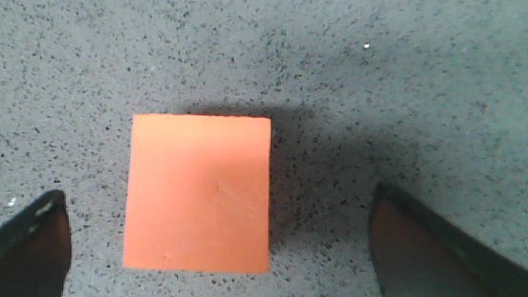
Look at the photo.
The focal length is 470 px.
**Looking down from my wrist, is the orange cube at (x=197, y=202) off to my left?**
yep

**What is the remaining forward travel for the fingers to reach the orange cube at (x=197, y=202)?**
approx. 0.067 metres

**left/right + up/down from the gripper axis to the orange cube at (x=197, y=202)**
left 0.012 metres, down 0.039 metres

